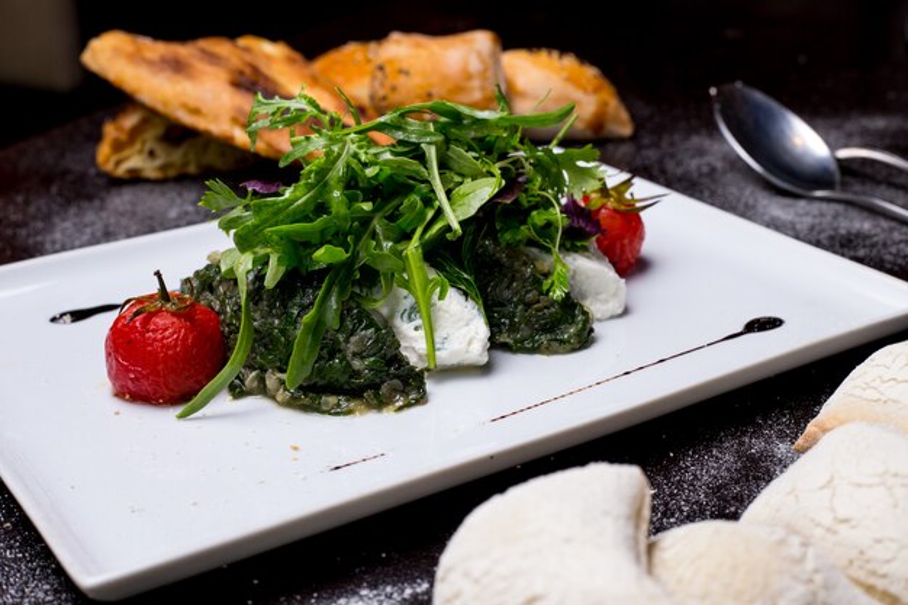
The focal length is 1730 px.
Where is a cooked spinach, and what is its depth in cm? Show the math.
Location: (337, 363)
Opposite edges: (183, 282), (421, 401)
Size in pixels = √((421 − 183)² + (401 − 282)²) = 266 px
Actual size ≈ 8.0 cm
Depth = focal length × actual size / size in pixels = 1730 × 8.0 / 266 = 52.0 cm
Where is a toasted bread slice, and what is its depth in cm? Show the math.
Location: (206, 80)
Opposite edges: (81, 57), (343, 106)
Size in pixels = √((343 − 81)² + (106 − 57)²) = 267 px
Actual size ≈ 11.3 cm
Depth = focal length × actual size / size in pixels = 1730 × 11.3 / 267 = 73.2 cm
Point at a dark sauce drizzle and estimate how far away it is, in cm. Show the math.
Location: (741, 332)
Opposite edges: (492, 420), (779, 318)
Size in pixels = √((779 − 492)² + (420 − 318)²) = 305 px
Actual size ≈ 9.9 cm
Depth = focal length × actual size / size in pixels = 1730 × 9.9 / 305 = 56.2 cm
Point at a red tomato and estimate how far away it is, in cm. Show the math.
Location: (163, 347)
Opposite edges: (109, 377), (216, 317)
Size in pixels = √((216 − 109)² + (377 − 317)²) = 123 px
Actual size ≈ 3.7 cm
Depth = focal length × actual size / size in pixels = 1730 × 3.7 / 123 = 52.0 cm
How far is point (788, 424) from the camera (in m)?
0.516
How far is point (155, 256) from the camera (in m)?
0.623
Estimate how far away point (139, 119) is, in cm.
76.2
